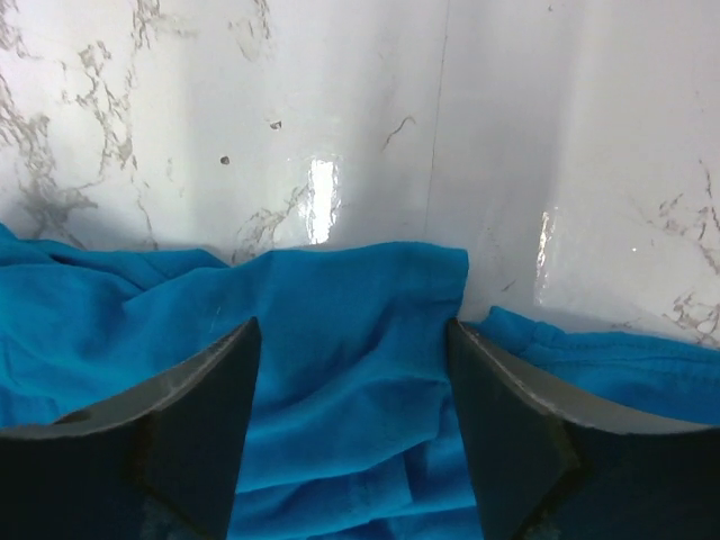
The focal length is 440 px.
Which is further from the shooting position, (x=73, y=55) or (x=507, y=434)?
(x=73, y=55)

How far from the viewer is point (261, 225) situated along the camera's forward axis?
156 millimetres

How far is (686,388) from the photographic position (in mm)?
132

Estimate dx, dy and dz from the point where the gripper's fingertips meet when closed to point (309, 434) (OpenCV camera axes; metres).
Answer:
(-0.014, 0.035, 0.001)

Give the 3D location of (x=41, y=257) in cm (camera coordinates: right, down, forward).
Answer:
(-10.9, -0.5, 15.0)

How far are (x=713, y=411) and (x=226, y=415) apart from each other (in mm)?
144

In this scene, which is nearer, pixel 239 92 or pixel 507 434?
pixel 507 434

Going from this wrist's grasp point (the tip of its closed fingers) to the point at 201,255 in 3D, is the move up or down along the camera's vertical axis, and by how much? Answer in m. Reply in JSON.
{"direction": "up", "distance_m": 0.026}

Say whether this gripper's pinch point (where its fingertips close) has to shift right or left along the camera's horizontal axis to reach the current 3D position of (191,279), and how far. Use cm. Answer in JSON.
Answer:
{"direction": "left", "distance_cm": 5.4}

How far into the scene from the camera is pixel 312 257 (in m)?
0.149

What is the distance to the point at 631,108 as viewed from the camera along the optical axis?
0.401ft

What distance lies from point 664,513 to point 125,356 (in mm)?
145

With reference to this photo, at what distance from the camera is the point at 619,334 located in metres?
0.136

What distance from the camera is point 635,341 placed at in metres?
0.135

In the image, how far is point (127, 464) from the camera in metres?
0.064

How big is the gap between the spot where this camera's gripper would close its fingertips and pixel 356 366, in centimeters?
1.1

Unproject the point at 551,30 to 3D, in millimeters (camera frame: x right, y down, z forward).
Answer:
(54, -67, 121)

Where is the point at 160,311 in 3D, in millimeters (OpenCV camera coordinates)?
(-65, 13, 145)

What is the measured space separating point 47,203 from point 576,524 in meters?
0.200

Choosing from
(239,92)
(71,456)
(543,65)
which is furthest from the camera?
(239,92)

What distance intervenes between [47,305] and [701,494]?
0.168m

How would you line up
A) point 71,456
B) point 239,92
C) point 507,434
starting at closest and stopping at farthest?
point 71,456
point 507,434
point 239,92

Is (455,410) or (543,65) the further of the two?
(455,410)

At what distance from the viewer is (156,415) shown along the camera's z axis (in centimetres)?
7.4

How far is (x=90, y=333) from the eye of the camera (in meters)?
0.142

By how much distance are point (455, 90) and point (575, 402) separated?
0.093 metres

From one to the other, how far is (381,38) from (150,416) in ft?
0.385
